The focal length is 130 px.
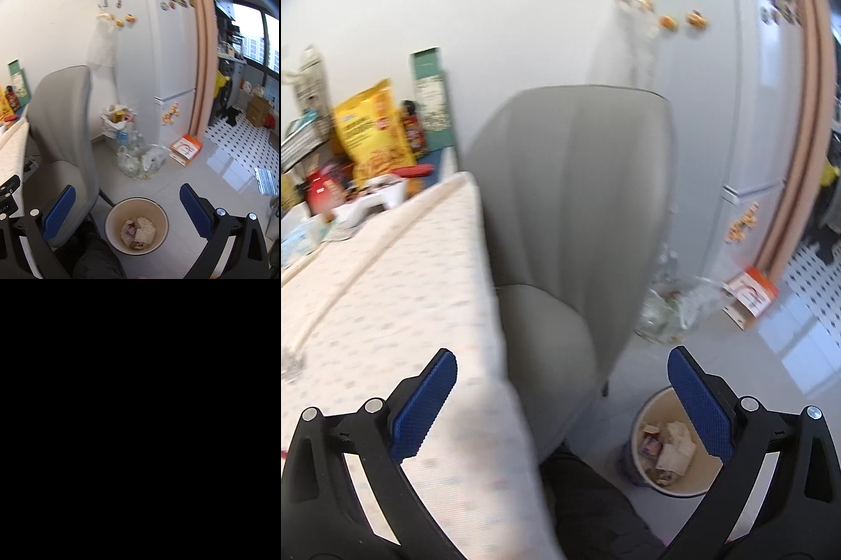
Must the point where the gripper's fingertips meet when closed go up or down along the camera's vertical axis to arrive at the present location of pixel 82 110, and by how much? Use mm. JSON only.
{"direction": "up", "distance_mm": 128}

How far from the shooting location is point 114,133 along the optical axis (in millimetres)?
1049

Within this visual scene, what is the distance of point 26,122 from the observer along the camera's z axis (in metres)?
0.413

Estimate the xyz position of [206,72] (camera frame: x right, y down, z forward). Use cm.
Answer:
(52.5, -51.8, 83.5)

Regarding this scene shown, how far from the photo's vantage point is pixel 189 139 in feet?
3.953

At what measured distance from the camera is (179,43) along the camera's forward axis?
25.11 inches

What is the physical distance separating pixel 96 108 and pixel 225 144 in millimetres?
1431

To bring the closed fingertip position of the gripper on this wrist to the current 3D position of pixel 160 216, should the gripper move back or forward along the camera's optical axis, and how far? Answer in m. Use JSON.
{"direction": "forward", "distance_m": 0.349}

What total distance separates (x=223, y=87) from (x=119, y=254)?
1822 millimetres

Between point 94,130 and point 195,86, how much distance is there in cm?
102.7

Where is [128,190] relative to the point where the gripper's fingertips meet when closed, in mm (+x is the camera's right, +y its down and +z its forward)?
(-68, 347, 829)

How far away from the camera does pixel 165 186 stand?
97.6cm

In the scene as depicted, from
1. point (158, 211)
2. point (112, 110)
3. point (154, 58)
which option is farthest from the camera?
point (112, 110)

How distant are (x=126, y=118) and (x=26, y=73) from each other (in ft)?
3.077

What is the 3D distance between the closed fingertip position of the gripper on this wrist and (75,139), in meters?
0.287

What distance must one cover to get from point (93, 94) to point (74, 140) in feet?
2.734

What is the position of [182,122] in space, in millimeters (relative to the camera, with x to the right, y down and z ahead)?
(371, -149, 1096)

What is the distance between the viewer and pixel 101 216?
0.795 m

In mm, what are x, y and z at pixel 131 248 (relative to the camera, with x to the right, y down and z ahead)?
(-26, 540, 490)

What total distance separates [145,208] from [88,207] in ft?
0.831

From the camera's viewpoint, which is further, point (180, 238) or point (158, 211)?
point (180, 238)

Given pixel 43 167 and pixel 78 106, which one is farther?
pixel 43 167

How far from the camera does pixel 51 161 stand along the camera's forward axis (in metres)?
0.631

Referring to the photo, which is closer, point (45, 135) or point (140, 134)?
point (45, 135)

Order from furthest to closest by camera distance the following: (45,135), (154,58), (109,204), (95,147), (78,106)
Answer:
(95,147) > (109,204) > (154,58) > (45,135) > (78,106)

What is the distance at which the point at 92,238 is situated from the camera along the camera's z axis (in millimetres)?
520

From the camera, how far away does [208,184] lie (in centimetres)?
94.8
